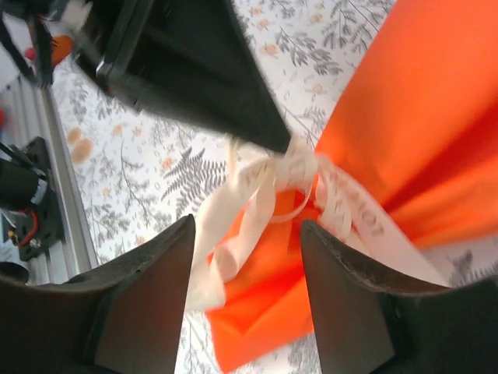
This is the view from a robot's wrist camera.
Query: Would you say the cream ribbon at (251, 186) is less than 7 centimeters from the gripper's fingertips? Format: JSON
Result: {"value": true}
